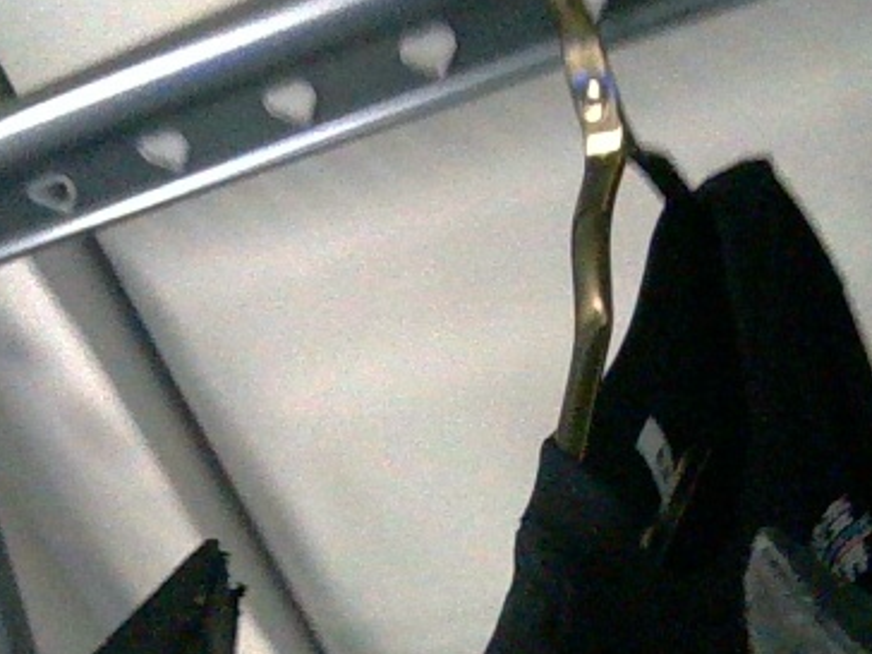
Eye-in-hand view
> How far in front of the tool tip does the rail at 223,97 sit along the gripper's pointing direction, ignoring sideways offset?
0.235 metres along the approach axis.
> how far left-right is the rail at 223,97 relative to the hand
It's 0.064 metres to the left.
